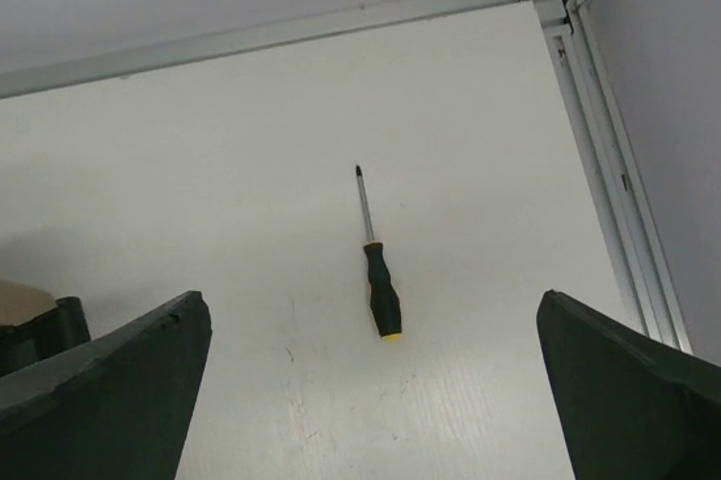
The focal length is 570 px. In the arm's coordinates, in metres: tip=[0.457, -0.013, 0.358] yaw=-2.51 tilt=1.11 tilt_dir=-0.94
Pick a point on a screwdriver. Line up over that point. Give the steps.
Screwdriver: pixel (384, 299)
Where the gripper would land: (376, 344)
Offset right in the image ≈ 0.007 m
Offset up in the image ≈ 0.035 m
Image right, in the arm's axes = (cos(yaw), sin(yaw)) = (cos(-2.51), sin(-2.51)) = (-0.807, -0.590)
Image up, in the arm's axes = (-sin(yaw), cos(yaw)) = (0.590, -0.807)
Move = offset right × image right + offset up × image up = 0.007 × (-0.807, -0.590) + 0.035 × (0.590, -0.807) = (0.015, -0.032) m
Goal = tip + move = (0.457, -0.013) + (0.015, -0.032) = (0.472, -0.045) m
Length of the move = √(0.015² + (-0.032)²) = 0.035 m
Lined up before moving (within 0.02 m)? 0.035 ≥ 0.02, so no
